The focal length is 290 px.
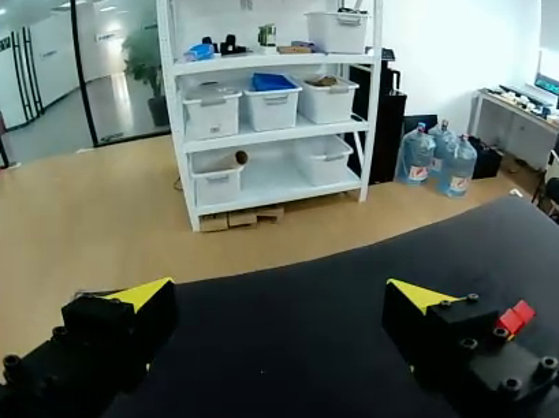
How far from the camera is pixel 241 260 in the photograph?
1.497 m

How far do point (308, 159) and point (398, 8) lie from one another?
1.326 m

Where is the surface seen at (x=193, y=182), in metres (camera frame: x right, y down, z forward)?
(-0.481, -0.143, 1.557)

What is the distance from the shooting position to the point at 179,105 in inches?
50.28

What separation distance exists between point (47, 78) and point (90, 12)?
0.851 meters

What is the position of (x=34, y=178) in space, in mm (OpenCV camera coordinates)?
(-2468, -226, 2117)

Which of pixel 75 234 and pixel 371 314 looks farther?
pixel 75 234

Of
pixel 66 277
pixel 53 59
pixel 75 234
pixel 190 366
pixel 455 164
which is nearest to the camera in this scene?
pixel 190 366

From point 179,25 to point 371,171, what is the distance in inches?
62.96

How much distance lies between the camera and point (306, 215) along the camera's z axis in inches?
70.50

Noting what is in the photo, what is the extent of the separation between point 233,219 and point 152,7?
213.3 centimetres

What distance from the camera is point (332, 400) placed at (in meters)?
0.314

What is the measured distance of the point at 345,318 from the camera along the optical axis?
42.2 cm

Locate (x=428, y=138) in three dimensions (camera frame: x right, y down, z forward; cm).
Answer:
(107.5, -48.3, 182.9)

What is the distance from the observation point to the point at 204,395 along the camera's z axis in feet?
1.043

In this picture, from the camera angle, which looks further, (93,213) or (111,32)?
(111,32)

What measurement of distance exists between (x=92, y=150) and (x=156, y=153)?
0.878 meters

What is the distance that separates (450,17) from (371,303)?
2.424 meters

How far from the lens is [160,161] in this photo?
2386mm

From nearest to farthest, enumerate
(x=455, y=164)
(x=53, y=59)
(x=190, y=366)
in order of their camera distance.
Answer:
1. (x=190, y=366)
2. (x=455, y=164)
3. (x=53, y=59)

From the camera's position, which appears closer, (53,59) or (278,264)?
(278,264)

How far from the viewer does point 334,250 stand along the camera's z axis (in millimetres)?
1538

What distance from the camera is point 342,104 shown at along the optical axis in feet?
4.902
